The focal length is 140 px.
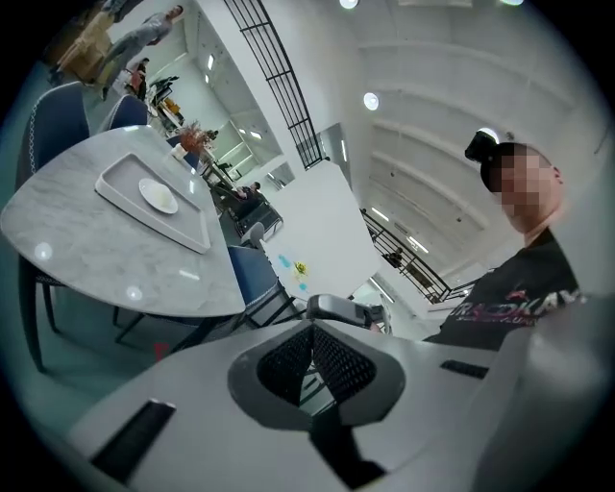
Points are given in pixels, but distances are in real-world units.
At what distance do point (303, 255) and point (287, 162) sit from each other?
2981mm

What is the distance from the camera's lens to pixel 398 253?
4596 mm

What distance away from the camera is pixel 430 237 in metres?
4.870

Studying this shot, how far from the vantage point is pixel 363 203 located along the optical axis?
7.124m

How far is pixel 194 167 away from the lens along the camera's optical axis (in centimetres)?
98.2

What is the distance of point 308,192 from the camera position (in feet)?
12.809

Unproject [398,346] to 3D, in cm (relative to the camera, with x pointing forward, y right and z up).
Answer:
(6.0, 4.6, -5.2)

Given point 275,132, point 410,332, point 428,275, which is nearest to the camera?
point 275,132

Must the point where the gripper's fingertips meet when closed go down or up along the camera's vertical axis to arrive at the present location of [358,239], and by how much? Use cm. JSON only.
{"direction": "up", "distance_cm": 21.0}

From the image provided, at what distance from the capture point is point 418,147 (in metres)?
3.335

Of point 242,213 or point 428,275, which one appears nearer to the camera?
point 242,213

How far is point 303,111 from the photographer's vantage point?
10.407 ft

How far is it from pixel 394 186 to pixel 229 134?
22.285 ft

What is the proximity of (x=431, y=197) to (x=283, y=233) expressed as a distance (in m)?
4.986

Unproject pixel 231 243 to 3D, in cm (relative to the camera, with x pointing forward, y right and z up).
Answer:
(254.7, -150.4, 6.8)

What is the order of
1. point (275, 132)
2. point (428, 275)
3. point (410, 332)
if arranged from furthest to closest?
1. point (428, 275)
2. point (410, 332)
3. point (275, 132)

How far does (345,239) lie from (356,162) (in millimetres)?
4177

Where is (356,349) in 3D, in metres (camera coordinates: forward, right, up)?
(0.065, 0.023, -0.053)

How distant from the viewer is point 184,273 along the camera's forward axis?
11.74 inches

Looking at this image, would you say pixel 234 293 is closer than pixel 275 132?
Yes

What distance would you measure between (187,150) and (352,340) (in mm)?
1175

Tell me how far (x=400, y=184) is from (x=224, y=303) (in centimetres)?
632.1

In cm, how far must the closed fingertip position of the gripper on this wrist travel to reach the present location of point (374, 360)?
6.0

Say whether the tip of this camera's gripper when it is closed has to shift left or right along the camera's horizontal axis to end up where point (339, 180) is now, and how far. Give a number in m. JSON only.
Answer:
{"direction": "right", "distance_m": 0.802}

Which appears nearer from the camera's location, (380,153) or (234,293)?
(234,293)

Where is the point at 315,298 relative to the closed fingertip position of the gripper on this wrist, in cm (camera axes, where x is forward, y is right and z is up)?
(6.2, -0.2, -0.9)

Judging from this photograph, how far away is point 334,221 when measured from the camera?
3.276 meters
